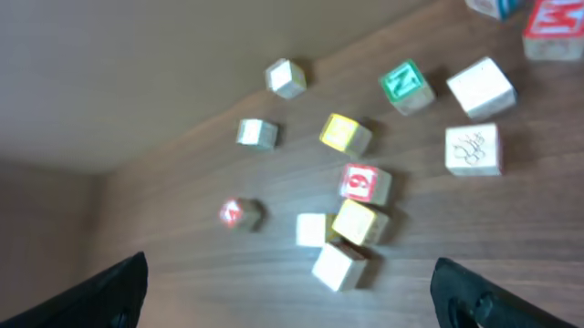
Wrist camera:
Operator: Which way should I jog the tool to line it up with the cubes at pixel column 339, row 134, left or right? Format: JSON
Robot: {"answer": "right"}
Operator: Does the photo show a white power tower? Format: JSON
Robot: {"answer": false}
